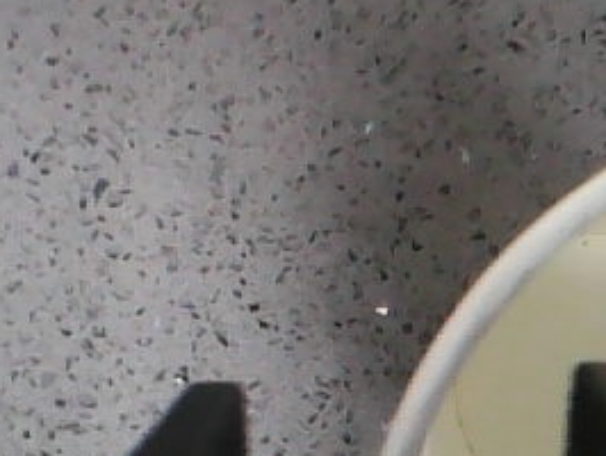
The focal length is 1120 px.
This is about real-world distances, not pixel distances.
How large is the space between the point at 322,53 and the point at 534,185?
5.1cm

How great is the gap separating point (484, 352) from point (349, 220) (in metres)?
0.038

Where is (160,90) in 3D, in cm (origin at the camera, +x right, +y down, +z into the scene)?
(-2.9, -2.8, 23.0)

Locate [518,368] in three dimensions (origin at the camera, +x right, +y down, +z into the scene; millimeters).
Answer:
(43, 28, 225)

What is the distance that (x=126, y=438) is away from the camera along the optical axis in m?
0.233

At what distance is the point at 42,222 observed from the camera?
0.233 metres

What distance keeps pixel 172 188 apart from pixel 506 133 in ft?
0.227

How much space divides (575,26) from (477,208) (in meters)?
0.042

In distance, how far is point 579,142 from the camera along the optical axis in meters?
0.223

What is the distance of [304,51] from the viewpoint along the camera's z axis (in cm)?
22.8

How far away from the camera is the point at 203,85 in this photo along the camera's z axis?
23.0 centimetres

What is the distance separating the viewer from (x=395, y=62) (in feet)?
0.741

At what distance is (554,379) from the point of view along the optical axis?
0.737 ft

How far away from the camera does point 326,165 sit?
228 mm

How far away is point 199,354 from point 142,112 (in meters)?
0.051

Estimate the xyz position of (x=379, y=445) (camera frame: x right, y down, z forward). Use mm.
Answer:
(16, 44, 229)

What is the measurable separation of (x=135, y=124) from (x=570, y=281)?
9.4cm

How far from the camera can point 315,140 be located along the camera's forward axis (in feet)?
0.747
